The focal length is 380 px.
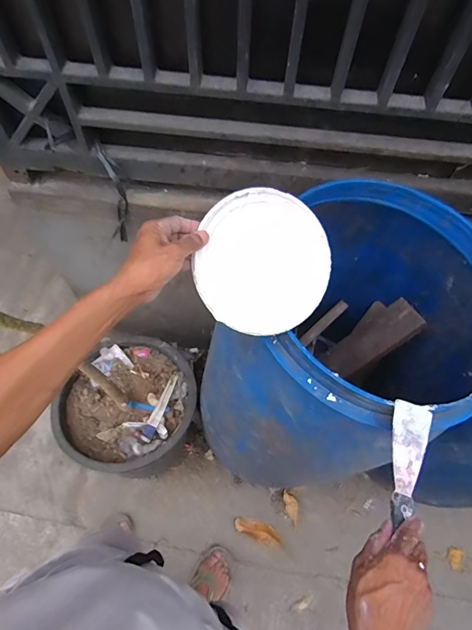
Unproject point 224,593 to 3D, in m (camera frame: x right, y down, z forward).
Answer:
(-0.034, 0.831, 1.129)

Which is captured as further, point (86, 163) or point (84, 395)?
point (84, 395)

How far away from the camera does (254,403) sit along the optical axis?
63.1 cm

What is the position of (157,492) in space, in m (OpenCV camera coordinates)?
(-0.264, 0.596, 1.273)

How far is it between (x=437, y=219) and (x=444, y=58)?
242 mm

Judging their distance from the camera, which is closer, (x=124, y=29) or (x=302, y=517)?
(x=124, y=29)

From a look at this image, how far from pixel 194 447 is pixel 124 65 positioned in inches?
45.63

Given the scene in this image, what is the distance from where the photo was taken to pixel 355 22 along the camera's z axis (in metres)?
0.54

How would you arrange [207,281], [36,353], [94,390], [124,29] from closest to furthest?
[36,353] → [207,281] → [124,29] → [94,390]

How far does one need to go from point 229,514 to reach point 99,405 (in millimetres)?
566

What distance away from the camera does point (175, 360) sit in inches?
47.80

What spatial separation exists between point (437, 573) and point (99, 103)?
1603 millimetres

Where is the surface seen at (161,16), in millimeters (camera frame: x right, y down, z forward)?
(-119, -478, 607)

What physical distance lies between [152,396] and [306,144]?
0.84 m

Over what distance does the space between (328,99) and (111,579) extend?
716mm

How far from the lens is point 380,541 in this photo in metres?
0.40

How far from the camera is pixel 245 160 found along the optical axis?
30.91 inches

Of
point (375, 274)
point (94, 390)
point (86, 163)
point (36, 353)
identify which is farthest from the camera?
point (94, 390)

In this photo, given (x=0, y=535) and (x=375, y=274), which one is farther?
(x=0, y=535)

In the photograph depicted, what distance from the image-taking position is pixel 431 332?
0.81m

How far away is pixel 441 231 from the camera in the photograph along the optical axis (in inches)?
26.43

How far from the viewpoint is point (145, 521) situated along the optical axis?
3.997 ft

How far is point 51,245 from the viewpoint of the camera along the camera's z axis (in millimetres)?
1760
